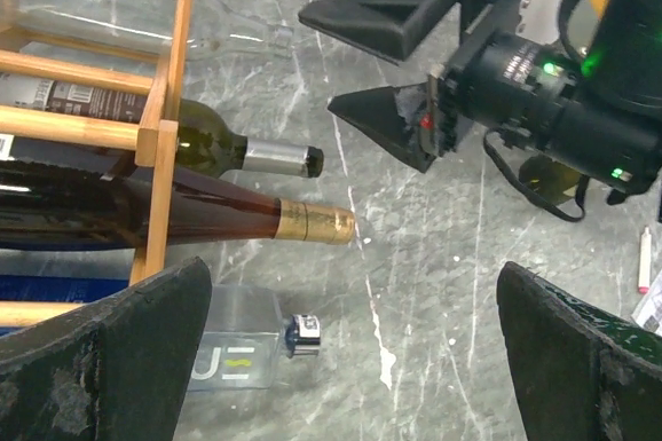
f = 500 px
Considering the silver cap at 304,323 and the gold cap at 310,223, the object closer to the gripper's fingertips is the gold cap.
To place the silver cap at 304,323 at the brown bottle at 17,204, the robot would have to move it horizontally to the left in the image.
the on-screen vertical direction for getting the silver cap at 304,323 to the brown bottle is up
